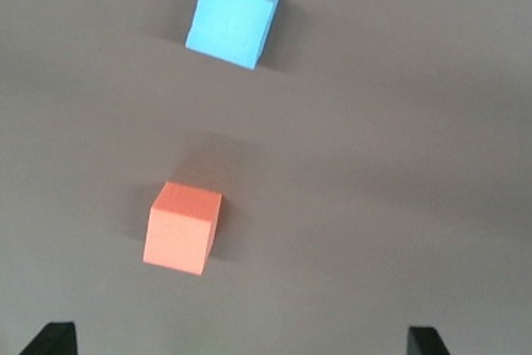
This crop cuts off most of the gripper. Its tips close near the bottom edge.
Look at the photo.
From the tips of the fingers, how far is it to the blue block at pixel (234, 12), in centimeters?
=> 33.8 centimeters, roughly.
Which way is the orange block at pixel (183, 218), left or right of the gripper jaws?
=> Should be left.
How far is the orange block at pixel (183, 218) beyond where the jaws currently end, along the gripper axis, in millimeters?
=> The orange block at pixel (183, 218): 372 millimeters.
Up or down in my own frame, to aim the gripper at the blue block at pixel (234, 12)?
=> It's up.
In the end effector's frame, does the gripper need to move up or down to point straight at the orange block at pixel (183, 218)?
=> It's down.
